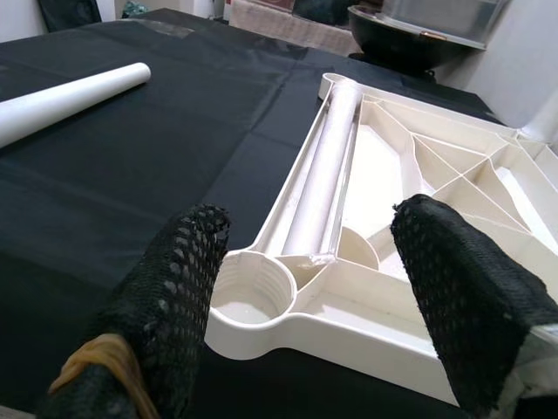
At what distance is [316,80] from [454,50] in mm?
522

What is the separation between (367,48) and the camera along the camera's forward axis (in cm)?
100.9

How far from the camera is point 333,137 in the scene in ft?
1.252

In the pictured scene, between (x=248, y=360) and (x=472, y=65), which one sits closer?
(x=248, y=360)

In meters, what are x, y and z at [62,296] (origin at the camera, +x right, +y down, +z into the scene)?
(-0.129, 0.053, 0.203)

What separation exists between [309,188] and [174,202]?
114 mm

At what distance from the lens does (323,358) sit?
0.185m

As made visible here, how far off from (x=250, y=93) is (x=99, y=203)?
0.323 meters

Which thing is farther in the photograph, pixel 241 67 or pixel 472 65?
pixel 472 65

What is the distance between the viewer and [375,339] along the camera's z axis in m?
0.172

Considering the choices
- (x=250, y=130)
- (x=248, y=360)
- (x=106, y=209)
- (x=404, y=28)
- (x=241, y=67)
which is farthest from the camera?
(x=404, y=28)

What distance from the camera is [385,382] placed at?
0.191 metres

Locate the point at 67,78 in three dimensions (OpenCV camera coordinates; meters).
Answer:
(-0.270, -0.160, 0.433)

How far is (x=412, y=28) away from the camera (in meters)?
0.907

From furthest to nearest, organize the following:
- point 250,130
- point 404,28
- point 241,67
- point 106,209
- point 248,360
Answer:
point 404,28
point 241,67
point 250,130
point 106,209
point 248,360

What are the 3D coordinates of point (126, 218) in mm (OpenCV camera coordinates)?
(-118, 10, 263)

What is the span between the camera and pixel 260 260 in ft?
0.649

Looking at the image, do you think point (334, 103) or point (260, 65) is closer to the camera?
point (334, 103)

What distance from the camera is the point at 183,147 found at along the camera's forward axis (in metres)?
0.363

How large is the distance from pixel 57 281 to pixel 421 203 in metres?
0.214

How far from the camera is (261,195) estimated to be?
0.328 metres

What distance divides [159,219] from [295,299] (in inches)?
5.45

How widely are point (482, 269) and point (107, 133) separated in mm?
370
